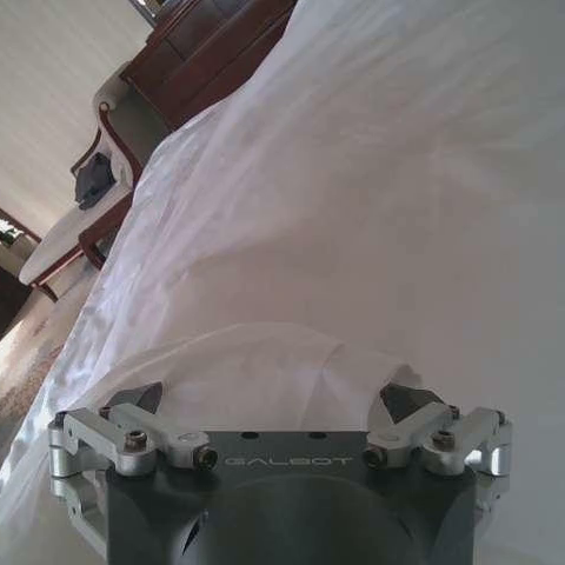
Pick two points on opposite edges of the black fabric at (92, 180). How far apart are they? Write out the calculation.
Actual span ≈ 38.2 cm
Edges: (75, 198), (110, 163)
Span in pixels = √((110 − 75)² + (198 − 163)²) = 49 px
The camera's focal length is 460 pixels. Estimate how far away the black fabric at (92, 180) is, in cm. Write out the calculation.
Depth = focal length × actual span / span in pixels = 460 × 38.2 / 49 = 358.6 cm
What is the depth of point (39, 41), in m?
3.30
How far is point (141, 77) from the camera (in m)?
2.93
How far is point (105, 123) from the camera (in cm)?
286.5
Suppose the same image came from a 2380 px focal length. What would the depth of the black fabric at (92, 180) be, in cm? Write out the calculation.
Depth = focal length × actual span / span in pixels = 2380 × 38.2 / 49 = 1855.4 cm
